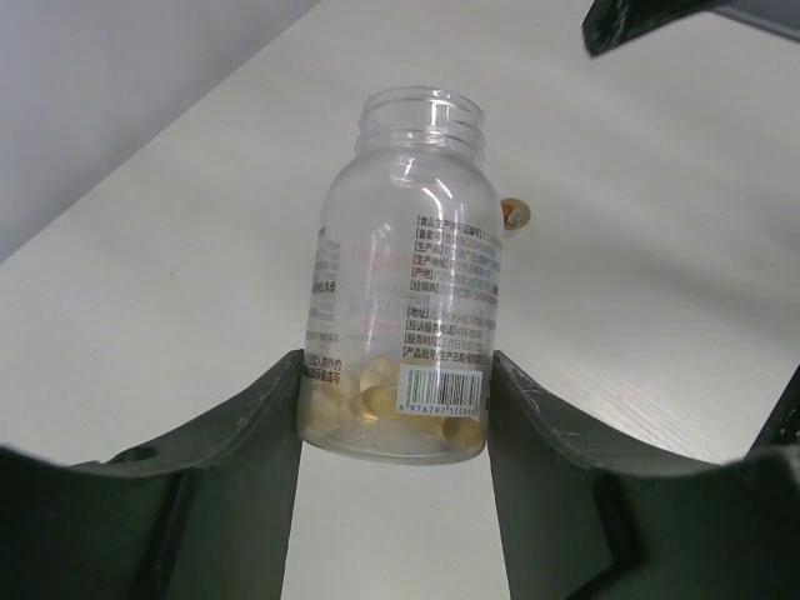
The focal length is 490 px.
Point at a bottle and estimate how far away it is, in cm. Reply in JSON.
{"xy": [406, 268], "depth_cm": 12.0}
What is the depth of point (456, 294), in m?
0.12
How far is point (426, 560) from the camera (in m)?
0.38
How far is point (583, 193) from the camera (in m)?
0.50
